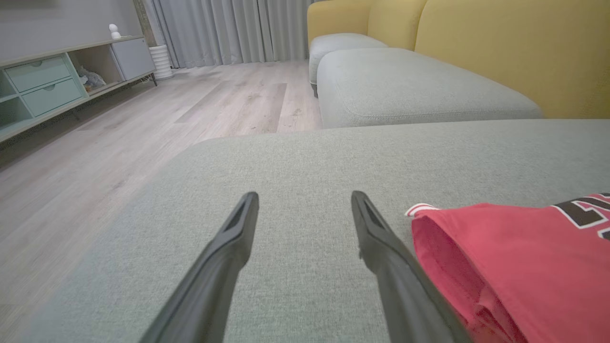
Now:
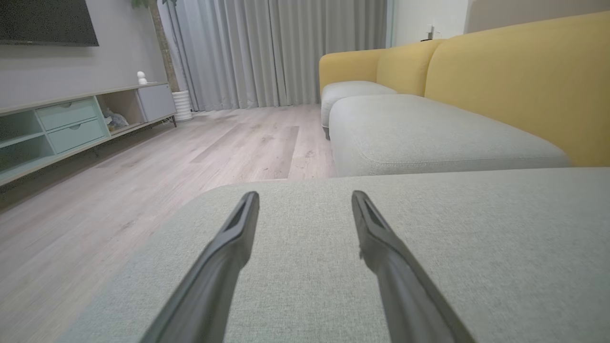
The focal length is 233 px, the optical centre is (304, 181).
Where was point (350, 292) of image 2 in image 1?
[323, 215]
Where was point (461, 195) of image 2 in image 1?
[429, 140]
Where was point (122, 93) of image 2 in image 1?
[95, 49]
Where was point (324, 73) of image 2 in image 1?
[312, 24]
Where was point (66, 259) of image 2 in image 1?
[61, 219]
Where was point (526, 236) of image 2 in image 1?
[478, 171]
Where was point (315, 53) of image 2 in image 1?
[303, 2]
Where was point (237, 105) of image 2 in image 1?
[220, 61]
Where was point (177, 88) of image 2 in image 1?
[154, 43]
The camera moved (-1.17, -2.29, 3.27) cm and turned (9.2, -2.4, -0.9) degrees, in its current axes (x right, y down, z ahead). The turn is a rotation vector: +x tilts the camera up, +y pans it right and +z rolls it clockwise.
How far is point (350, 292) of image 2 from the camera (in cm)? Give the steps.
Match in image 1: (323, 215)
Lens distortion: small
Corrected for the turn = (323, 215) rotated by (-9.2, 2.4, 0.9) degrees = (333, 255)
Shift in y = 255 - 292 = -37 px
Pixels from centre = 255 - 181 = 74 px
Depth = (focal length * move down - pixels from centre * move ahead) / shift = (233 * (-2.29) - 74 * 3.27) / (-37) = (-533.57 - 241.98) / (-37) = -775.55 / (-37) = 21.0 cm
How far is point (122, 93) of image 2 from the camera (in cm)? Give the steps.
Match in image 1: (95, 49)
Lens distortion: too large to triangulate
Depth ≈ 207.9 cm
